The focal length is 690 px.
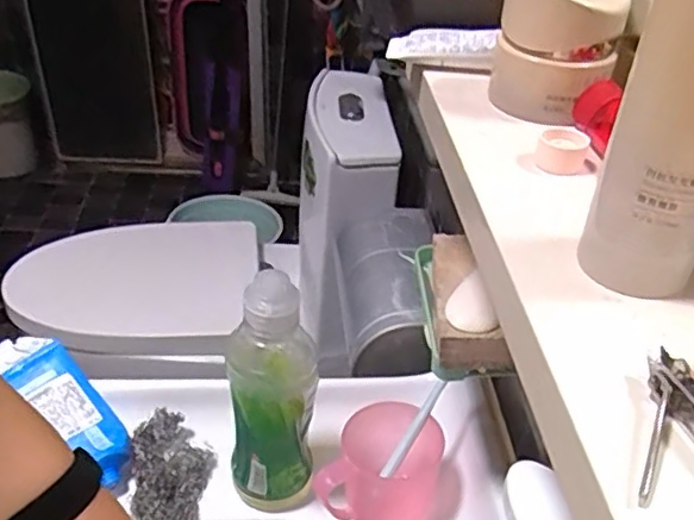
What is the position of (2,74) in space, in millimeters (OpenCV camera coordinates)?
(-1119, -594, 2464)

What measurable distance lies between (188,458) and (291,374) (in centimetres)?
16.6

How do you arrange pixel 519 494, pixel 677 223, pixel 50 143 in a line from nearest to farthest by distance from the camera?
pixel 677 223 → pixel 519 494 → pixel 50 143

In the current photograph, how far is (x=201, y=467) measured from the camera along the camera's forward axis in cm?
62.3

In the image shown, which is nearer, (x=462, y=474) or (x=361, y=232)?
(x=462, y=474)

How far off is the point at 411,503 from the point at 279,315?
0.766 ft

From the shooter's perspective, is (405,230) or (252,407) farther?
(405,230)

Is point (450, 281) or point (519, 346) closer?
point (519, 346)

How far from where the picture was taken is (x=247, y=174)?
2602mm

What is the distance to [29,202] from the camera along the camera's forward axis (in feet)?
8.12

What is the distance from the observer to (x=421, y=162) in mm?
1070

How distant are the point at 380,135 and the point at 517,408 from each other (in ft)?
2.10

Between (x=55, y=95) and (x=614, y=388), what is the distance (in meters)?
2.58

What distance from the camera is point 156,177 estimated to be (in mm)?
2685

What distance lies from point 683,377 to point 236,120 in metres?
2.43

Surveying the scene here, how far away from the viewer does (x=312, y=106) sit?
1189mm

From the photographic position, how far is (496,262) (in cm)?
26.9

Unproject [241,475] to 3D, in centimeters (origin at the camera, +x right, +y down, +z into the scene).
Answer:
(-9.1, 19.0, 59.4)

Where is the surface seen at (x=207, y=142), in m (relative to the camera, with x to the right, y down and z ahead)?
(-0.488, -0.409, 2.593)

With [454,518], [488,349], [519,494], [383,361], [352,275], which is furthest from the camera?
[352,275]

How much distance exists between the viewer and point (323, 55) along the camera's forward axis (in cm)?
226.5

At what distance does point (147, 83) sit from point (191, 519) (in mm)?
2077

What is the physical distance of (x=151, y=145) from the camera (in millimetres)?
2528
